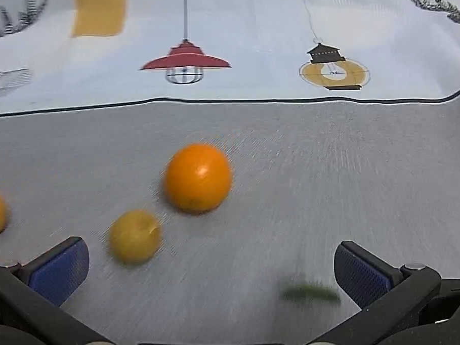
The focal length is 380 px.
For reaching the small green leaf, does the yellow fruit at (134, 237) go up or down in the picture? down
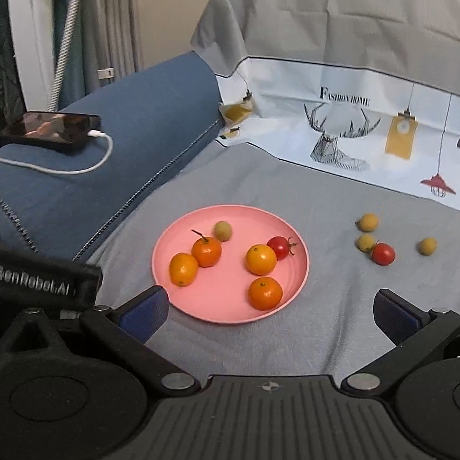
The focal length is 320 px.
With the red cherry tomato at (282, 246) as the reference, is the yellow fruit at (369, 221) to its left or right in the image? right
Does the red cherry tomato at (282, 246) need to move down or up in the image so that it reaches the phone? up
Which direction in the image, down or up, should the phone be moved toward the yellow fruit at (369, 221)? down
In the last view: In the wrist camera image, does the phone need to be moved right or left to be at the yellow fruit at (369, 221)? right
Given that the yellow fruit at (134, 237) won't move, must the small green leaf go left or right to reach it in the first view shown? left
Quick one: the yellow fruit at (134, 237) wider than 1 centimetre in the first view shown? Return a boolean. true
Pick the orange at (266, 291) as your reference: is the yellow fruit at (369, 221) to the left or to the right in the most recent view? right
